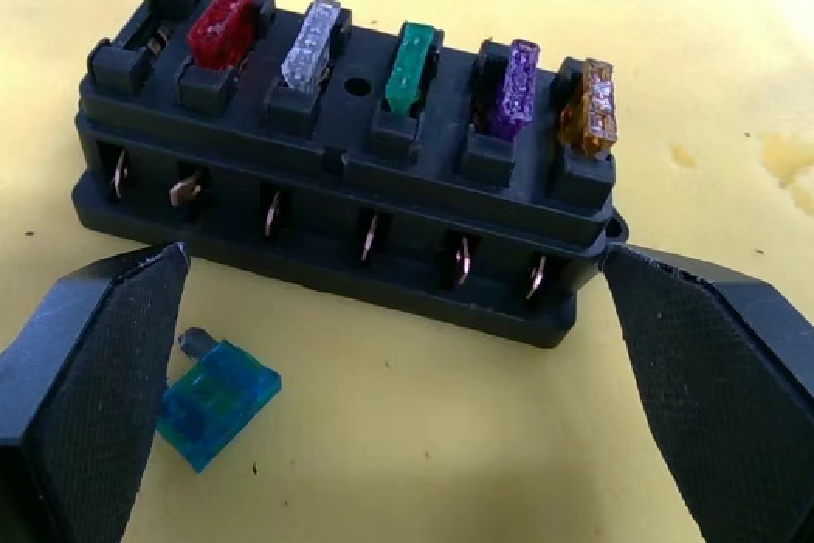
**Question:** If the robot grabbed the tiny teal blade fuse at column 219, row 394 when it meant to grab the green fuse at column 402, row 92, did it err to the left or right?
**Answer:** Left.

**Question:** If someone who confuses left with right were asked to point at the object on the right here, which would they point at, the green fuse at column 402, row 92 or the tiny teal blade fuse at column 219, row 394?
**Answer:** The tiny teal blade fuse.

